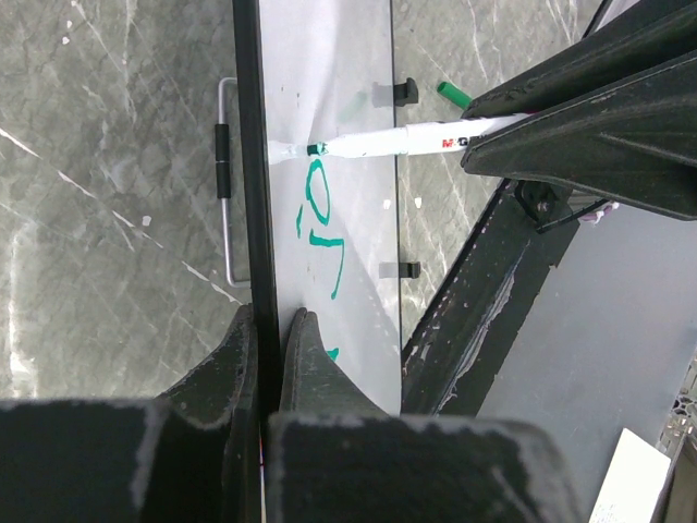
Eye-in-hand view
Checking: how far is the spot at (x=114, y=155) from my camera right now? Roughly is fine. 30 cm.
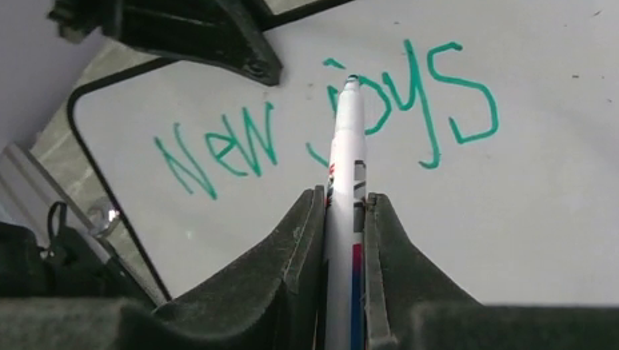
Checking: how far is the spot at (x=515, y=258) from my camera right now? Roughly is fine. 30 cm.
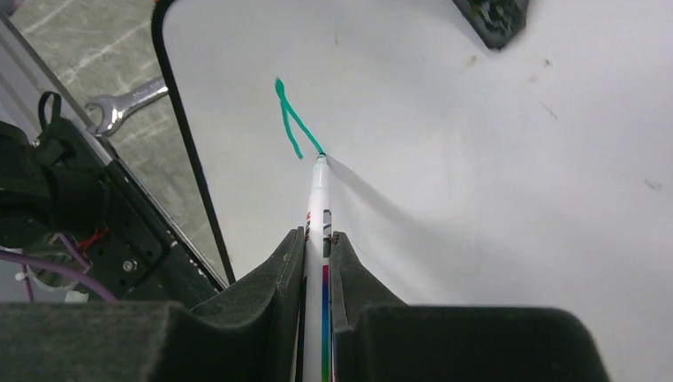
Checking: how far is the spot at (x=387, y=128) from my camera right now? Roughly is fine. 17 cm.
